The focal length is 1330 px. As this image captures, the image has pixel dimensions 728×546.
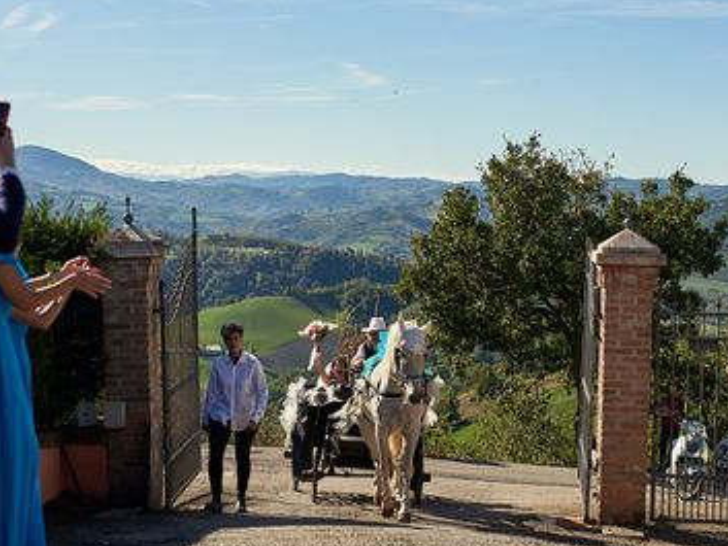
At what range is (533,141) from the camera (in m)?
45.9

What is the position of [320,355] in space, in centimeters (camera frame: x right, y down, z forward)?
(-52, 100, 1616)

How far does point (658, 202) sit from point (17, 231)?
4169 cm

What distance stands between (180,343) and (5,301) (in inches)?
286

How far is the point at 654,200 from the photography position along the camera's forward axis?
149 ft

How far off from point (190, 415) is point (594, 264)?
460cm

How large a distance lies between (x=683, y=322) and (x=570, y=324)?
30.3 metres

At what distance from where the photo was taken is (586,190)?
148 ft

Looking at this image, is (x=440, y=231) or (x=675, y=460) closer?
(x=675, y=460)

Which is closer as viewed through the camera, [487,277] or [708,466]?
[708,466]

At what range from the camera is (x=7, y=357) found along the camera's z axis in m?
6.61

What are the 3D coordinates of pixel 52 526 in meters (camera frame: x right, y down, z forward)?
(-2.57, 2.09, 11.04)

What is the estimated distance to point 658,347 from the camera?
13600mm

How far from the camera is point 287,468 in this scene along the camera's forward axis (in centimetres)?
2151

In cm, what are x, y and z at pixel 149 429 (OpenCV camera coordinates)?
(-207, 151, 1289)

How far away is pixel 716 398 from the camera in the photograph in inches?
534

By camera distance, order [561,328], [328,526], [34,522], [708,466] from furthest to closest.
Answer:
1. [561,328]
2. [708,466]
3. [328,526]
4. [34,522]

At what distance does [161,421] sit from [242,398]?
2.84 feet

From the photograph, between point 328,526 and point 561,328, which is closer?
point 328,526

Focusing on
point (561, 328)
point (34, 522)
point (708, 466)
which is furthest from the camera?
point (561, 328)

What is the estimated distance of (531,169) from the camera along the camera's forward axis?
1781 inches

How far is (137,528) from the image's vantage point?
11.0m

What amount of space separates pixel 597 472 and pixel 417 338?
2.25m
